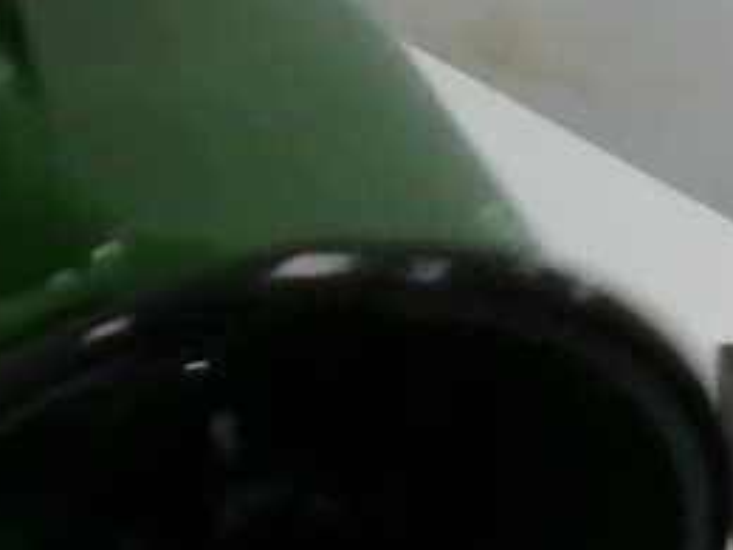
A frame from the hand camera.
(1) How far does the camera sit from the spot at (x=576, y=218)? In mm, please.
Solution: 537 mm from the camera.
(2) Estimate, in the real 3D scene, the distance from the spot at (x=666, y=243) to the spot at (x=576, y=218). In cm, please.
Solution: Around 3 cm, point to point.
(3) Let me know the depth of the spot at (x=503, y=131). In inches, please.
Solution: Approximately 22 in.
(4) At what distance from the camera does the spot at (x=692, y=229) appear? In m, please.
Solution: The spot at (x=692, y=229) sits about 0.55 m away.
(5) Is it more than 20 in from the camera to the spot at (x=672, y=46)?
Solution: yes
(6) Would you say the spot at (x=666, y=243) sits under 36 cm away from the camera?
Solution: no
